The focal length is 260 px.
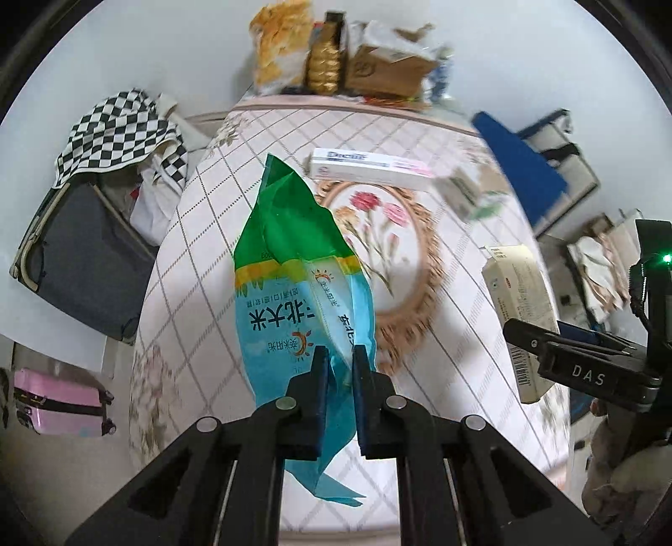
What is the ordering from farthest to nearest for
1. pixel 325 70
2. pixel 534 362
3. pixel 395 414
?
pixel 325 70, pixel 534 362, pixel 395 414

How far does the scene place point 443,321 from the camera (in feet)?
1.036

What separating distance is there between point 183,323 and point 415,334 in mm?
290

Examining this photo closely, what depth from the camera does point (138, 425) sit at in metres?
0.210

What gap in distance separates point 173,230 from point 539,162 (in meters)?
1.079

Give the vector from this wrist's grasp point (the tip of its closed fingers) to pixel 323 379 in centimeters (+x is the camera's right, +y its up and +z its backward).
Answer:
(-0.5, 0.0, 4.0)

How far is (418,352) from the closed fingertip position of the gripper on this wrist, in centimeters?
19.8

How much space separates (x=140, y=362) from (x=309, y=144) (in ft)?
1.534

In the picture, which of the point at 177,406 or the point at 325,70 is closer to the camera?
the point at 177,406

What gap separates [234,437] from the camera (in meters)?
0.062

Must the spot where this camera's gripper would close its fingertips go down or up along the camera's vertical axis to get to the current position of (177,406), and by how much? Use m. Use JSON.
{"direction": "down", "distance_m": 0.106}

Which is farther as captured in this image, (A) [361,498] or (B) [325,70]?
(B) [325,70]

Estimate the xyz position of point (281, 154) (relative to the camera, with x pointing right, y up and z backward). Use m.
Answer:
(-0.103, 0.245, -0.425)

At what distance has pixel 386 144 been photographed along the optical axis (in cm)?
46.9

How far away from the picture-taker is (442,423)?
0.215 ft

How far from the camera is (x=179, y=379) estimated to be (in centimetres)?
24.7

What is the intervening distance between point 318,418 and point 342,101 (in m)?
0.708

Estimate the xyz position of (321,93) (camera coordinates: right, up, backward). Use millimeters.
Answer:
(-40, 527, -552)

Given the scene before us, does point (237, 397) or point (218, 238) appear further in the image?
point (218, 238)

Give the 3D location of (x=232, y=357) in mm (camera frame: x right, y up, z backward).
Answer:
(-120, -82, -268)

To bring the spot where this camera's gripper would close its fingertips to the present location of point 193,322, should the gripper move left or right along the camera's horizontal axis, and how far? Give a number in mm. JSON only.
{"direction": "left", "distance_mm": 175}

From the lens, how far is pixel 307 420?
2.77 inches

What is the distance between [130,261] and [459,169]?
1.117 meters

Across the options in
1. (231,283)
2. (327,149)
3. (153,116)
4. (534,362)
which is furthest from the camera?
(153,116)

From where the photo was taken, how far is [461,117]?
2.005ft

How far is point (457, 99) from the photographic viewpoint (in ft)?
2.247

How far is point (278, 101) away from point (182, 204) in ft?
1.311
